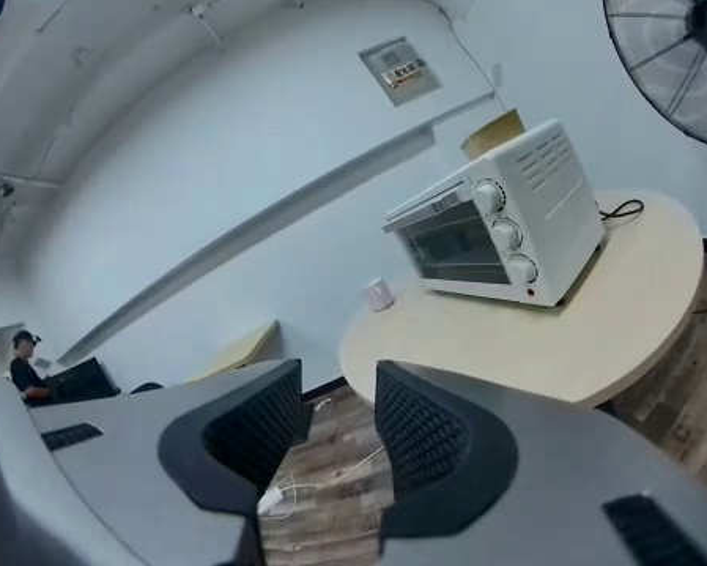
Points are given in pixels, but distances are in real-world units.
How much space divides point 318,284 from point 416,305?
3.662 feet

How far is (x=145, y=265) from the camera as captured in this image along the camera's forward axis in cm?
154.0

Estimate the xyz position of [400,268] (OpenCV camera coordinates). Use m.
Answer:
(0.342, -0.098, 1.704)

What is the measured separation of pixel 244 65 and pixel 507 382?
2326 mm

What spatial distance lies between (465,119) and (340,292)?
1.62m

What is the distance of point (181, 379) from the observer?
1812 millimetres

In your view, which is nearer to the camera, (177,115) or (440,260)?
(440,260)

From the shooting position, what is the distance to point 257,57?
1.27 metres

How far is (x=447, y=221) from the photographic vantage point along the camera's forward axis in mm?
445

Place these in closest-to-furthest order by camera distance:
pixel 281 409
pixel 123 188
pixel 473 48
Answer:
pixel 281 409 < pixel 473 48 < pixel 123 188

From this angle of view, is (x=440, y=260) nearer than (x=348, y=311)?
Yes

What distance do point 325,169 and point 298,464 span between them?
184.3 centimetres

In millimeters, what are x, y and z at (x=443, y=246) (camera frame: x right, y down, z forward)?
(203, -78, 515)

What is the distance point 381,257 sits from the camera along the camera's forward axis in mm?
1688

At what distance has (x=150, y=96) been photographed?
126.2cm

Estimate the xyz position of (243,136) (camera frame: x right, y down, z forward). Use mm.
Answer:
(-795, -1035, 1393)

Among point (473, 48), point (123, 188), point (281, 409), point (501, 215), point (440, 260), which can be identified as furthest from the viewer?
point (123, 188)

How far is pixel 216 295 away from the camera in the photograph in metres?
1.70

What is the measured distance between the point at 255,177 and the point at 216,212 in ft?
1.26

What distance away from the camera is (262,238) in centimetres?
164.5

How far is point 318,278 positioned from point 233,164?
40.69 inches

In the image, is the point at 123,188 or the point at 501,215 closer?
the point at 501,215

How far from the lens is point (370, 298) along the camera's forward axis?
2.623ft
